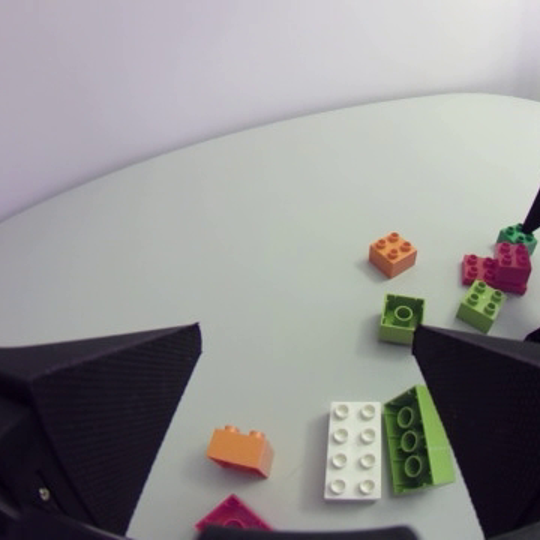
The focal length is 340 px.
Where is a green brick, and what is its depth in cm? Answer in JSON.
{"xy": [479, 308], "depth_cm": 23.8}
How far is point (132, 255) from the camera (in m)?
0.344
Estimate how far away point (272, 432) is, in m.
0.198
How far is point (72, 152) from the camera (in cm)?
47.8
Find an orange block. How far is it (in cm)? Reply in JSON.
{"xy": [392, 254], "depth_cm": 28.6}
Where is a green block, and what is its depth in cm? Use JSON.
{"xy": [419, 449], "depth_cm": 16.2}
